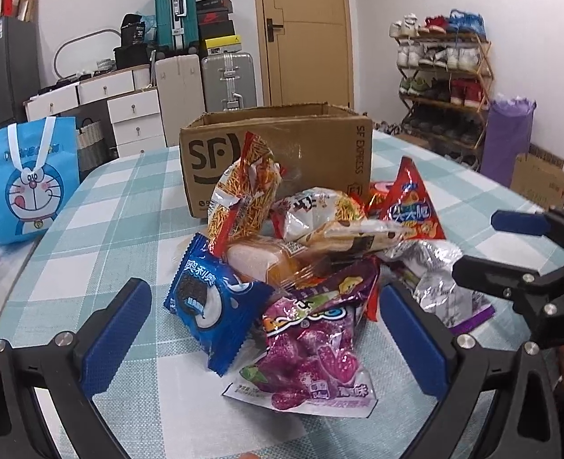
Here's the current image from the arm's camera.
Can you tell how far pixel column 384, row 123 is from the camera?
2.894 metres.
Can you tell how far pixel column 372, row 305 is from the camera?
0.227 metres.
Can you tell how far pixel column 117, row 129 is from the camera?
2.040 metres.
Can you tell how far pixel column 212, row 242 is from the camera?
0.240 metres.
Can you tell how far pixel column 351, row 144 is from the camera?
0.339 metres.
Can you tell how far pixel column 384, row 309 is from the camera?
0.107 metres.
